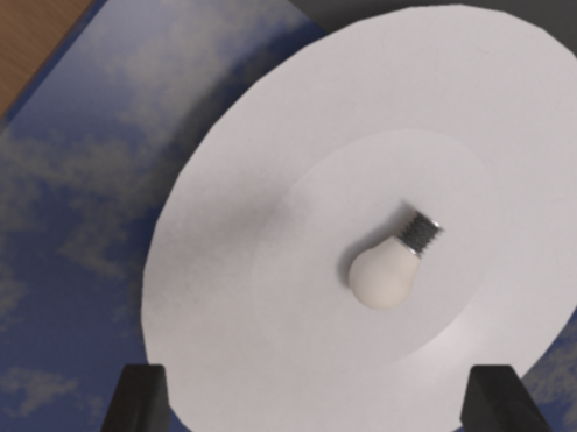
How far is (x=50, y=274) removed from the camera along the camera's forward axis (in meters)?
0.171

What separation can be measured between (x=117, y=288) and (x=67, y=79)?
7.3 cm

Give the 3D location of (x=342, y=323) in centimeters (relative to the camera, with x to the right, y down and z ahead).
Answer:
(2.2, 4.5, 21.9)

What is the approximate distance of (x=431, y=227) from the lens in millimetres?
193

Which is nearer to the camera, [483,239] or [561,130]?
[561,130]

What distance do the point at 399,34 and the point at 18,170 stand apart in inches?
4.80

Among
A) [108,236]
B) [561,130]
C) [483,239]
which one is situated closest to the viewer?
[108,236]

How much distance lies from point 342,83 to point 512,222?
110 mm

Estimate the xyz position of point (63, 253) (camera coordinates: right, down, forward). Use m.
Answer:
(-0.075, 0.012, 0.169)

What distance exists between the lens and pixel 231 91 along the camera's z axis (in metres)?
0.168

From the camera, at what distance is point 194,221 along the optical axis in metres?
0.163

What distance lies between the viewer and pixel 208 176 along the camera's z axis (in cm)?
15.7

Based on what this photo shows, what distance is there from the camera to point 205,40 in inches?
6.25

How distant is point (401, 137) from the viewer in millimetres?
192

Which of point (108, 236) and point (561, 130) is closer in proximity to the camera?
point (108, 236)

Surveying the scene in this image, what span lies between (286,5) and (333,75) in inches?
1.06

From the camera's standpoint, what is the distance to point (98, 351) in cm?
18.9

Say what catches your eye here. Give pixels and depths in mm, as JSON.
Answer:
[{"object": "bulb", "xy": [392, 264], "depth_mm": 191}, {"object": "plate", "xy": [350, 185], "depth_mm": 193}]
